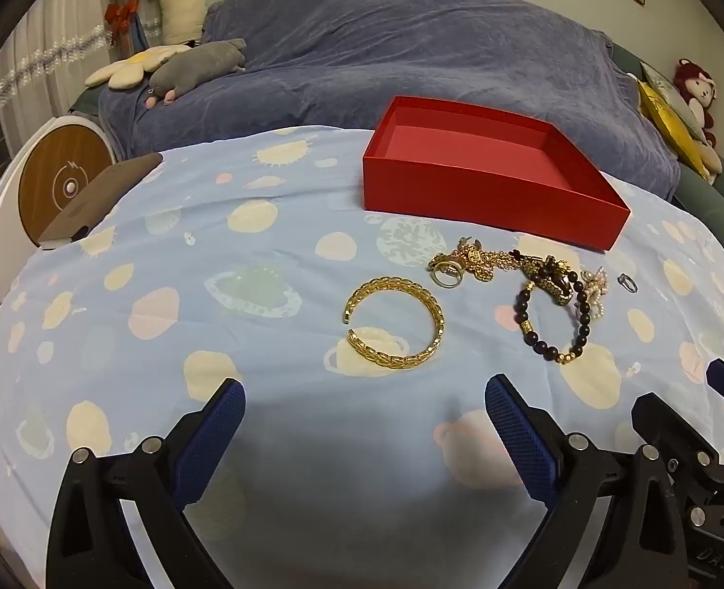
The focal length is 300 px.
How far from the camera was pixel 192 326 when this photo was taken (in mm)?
167

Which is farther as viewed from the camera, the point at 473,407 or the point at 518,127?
the point at 518,127

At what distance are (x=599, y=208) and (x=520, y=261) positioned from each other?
0.091 m

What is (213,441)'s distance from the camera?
0.081m

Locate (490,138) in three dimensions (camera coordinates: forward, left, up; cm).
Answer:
(35.3, -18.1, 22.1)

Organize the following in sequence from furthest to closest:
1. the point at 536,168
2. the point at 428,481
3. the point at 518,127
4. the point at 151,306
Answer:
the point at 518,127
the point at 536,168
the point at 151,306
the point at 428,481

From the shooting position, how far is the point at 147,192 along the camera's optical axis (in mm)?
290

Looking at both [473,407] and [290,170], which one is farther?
[290,170]

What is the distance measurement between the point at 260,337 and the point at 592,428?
0.200 m

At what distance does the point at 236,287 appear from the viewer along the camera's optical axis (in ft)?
0.616

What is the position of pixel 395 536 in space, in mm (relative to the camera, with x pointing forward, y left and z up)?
(96, -14, -103)

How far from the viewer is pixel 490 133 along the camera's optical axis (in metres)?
0.350

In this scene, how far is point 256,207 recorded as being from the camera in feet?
0.814

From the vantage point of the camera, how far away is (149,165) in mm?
341

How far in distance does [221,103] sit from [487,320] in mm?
944

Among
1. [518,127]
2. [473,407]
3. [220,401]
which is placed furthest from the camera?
[518,127]

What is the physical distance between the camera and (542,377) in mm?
143

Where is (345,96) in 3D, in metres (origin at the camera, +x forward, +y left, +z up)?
(0.677, 0.047, 0.534)

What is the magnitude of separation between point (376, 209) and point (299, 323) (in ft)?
0.392

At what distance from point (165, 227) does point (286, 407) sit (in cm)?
21.7

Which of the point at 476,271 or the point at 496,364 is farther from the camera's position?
the point at 476,271

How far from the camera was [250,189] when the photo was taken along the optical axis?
270mm

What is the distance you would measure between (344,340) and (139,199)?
0.326 meters
